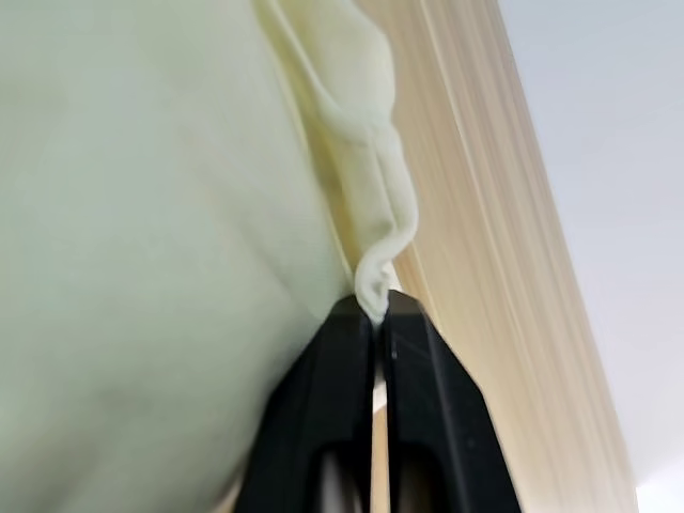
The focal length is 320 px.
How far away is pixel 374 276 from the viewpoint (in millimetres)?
82

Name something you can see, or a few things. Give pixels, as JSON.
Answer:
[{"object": "T-shirt", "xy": [161, 214]}]

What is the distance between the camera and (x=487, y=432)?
0.06 metres

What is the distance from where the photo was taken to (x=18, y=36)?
0.292 ft

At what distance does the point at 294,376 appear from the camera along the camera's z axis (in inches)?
2.52

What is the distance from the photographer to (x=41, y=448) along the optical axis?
92 millimetres
